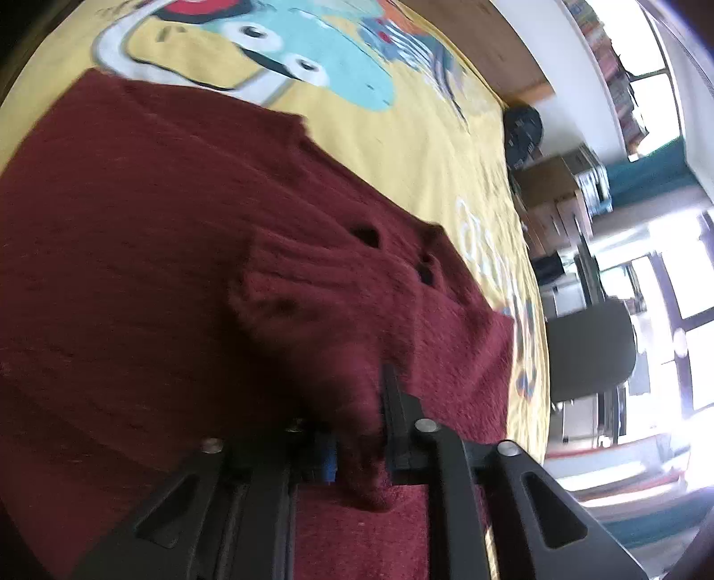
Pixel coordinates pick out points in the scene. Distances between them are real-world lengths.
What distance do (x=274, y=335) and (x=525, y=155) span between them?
1772 millimetres

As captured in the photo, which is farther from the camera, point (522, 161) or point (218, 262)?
point (522, 161)

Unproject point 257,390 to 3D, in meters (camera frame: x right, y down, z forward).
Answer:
(-0.040, 0.035, 0.099)

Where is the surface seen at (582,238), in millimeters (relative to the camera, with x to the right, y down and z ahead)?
(1390, -385, 1271)

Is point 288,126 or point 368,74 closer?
point 288,126

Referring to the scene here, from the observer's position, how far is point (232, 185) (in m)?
0.106

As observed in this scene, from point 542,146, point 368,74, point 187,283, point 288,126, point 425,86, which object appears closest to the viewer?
point 187,283

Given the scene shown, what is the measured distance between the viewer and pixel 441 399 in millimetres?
170

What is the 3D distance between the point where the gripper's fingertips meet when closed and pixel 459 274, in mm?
116

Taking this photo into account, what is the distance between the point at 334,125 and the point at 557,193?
168.5 cm

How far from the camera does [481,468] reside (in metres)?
0.059

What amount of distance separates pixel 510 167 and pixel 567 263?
791mm

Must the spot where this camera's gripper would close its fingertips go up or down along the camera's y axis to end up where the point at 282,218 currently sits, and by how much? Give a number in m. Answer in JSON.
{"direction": "up", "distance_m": 0.072}

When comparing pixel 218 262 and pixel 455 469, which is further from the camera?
pixel 218 262

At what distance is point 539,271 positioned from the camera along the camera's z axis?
1546 millimetres

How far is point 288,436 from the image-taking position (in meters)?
0.067

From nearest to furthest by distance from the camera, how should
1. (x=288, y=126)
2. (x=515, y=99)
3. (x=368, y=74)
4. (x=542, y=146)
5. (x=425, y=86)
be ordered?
1. (x=288, y=126)
2. (x=368, y=74)
3. (x=425, y=86)
4. (x=515, y=99)
5. (x=542, y=146)

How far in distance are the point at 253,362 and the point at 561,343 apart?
1.334 m

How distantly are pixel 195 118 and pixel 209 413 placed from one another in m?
0.137

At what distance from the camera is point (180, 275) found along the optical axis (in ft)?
0.289

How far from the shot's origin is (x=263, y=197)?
115 millimetres

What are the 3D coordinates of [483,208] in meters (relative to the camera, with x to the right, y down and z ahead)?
(0.300, -0.222, 0.593)

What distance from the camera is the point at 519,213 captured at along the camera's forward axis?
59.19 inches

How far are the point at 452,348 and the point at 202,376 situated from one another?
152mm

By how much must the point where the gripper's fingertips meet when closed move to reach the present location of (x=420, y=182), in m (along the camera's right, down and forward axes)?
(0.097, -0.222, 0.271)

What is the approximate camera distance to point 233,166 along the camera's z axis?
0.356 feet

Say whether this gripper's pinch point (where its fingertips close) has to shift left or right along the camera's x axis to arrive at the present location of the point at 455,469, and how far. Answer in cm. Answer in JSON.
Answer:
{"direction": "right", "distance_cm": 2.3}
